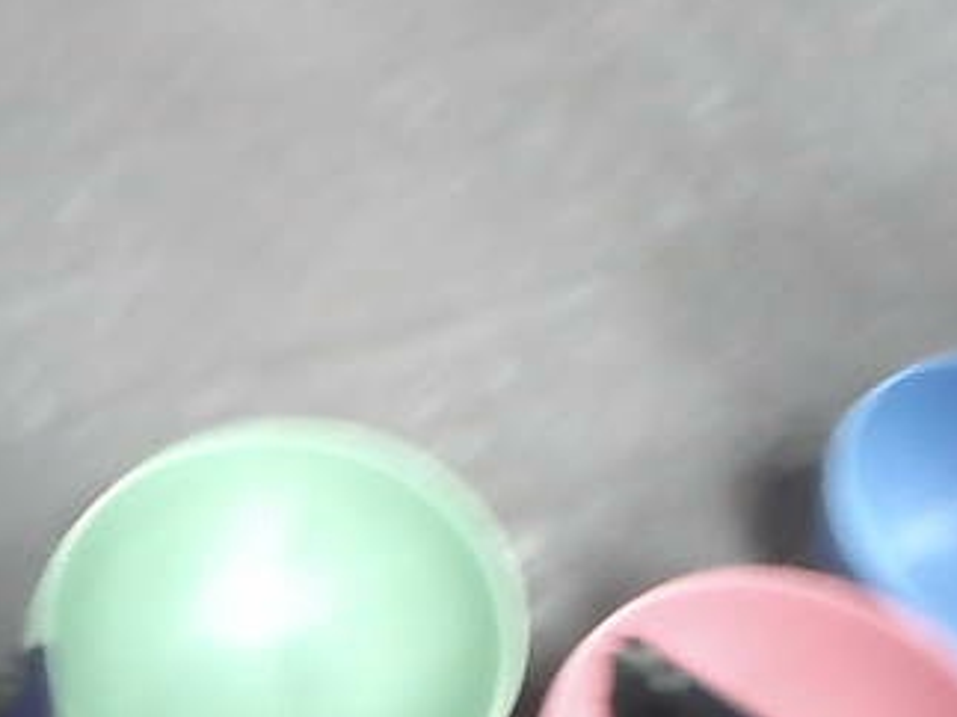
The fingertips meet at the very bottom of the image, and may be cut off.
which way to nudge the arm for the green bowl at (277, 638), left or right left
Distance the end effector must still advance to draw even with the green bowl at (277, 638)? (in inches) 12.5in
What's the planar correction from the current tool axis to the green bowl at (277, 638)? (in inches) left 0.8in and down 7.0in
